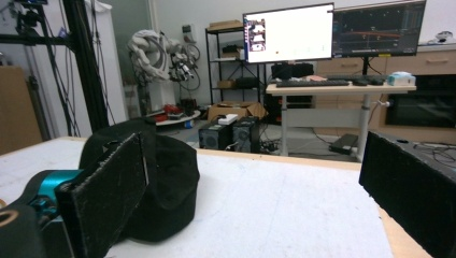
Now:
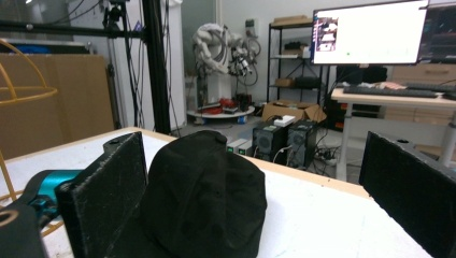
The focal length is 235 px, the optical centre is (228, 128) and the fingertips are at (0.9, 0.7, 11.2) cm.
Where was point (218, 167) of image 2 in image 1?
[148, 143]
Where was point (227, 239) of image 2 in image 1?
[160, 202]
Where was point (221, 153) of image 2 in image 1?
[150, 132]
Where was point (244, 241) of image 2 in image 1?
[177, 204]
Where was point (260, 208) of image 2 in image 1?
[193, 178]
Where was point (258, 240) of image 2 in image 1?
[193, 205]
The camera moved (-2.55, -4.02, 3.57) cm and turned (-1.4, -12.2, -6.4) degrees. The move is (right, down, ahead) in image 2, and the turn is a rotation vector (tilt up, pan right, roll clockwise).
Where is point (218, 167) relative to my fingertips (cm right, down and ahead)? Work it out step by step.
In image 1: (148, 143)
Lens distortion: small
With the camera's turn undone = (148, 143) rotated by (1.4, 12.2, 6.4) degrees = (200, 131)
Shift in y = 131 - 167 = -36 px
Pixels from centre = 131 - 128 = 3 px
Depth = (focal length × move down - pixels from centre × move ahead) / shift = (235 × (-4.02) - 3 × 3.57) / (-36) = (-944.7 - 10.71) / (-36) = -955.41 / (-36) = 26.5 cm
Right of the camera = (x - centre x) × depth / focal length = (218 - 228) × 26.5 / 235 = -1.1 cm
Down from the camera = (y - centre y) × depth / focal length = (167 - 128) × 26.5 / 235 = 4.4 cm
From the fingertips = (right, down, depth) - fingertips = (-1.1, 4.4, 26.5) - (0.9, 0.7, 11.2) = (-2.0, 3.7, 15.3) cm
Would the fingertips close on that exact spot? no
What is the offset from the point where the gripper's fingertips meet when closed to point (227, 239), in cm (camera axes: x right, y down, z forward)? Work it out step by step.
In image 1: (160, 202)
Lens distortion: small
With the camera's turn undone = (160, 202) rotated by (1.4, 12.2, 6.4) degrees = (205, 188)
Shift in y = 188 - 239 = -51 px
Pixels from centre = 188 - 128 = 60 px
Depth = (focal length × move down - pixels from centre × move ahead) / shift = (235 × (-4.02) - 60 × 3.57) / (-51) = (-944.7 - 214.2) / (-51) = -1158.9 / (-51) = 22.7 cm
Right of the camera = (x - centre x) × depth / focal length = (227 - 228) × 22.7 / 235 = -0.1 cm
Down from the camera = (y - centre y) × depth / focal length = (239 - 128) × 22.7 / 235 = 10.7 cm
From the fingertips = (right, down, depth) - fingertips = (-0.1, 10.7, 22.7) - (0.9, 0.7, 11.2) = (-1.0, 10.0, 11.5) cm
Would the fingertips close on that exact spot? no
